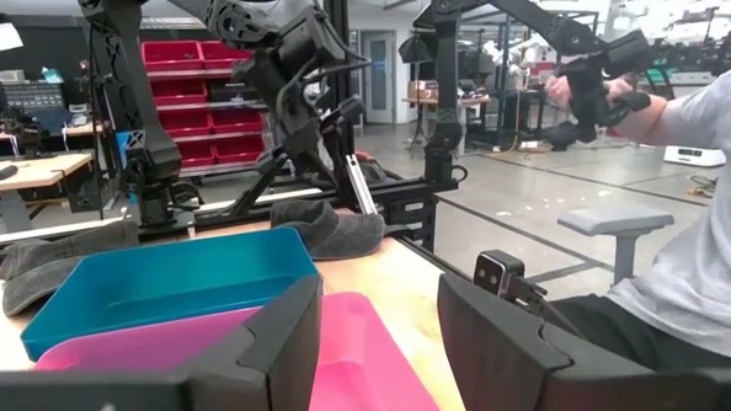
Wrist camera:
Q: What's the remaining forward stroke to the pink bin @ column 373, row 406? Measure in mm.
A: 157 mm
Q: Up-down offset from the TCP line to the pink bin @ column 373, row 406, per the wrist camera? Measure in mm.
A: 193 mm down
